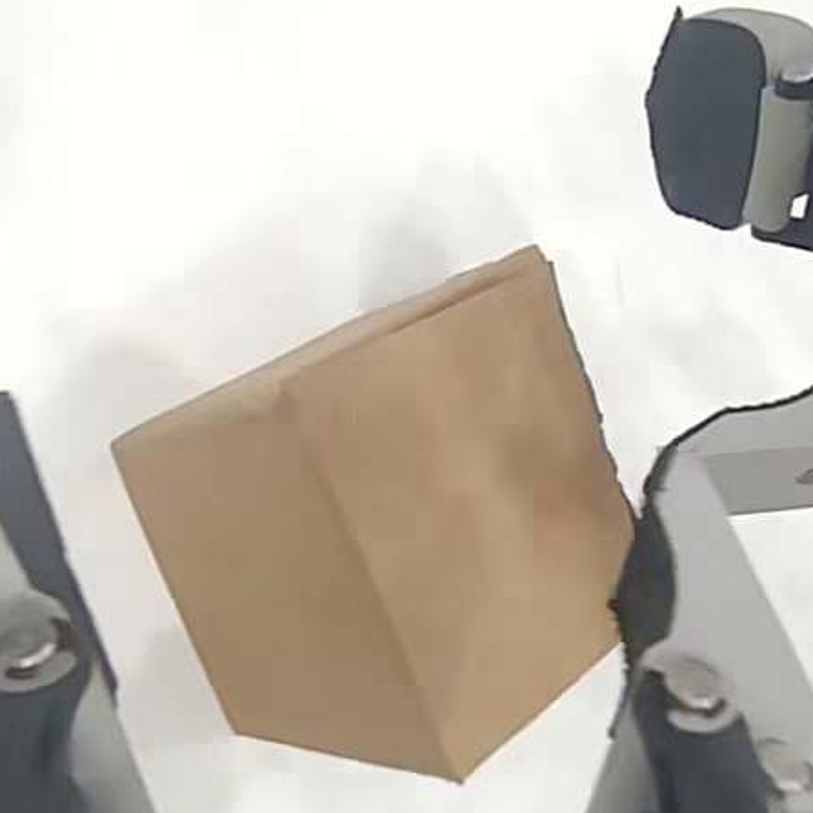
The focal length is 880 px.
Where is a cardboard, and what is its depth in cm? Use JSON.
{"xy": [388, 530], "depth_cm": 14.9}
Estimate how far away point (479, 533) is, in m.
0.161
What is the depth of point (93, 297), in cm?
20.6
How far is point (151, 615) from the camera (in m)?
0.205
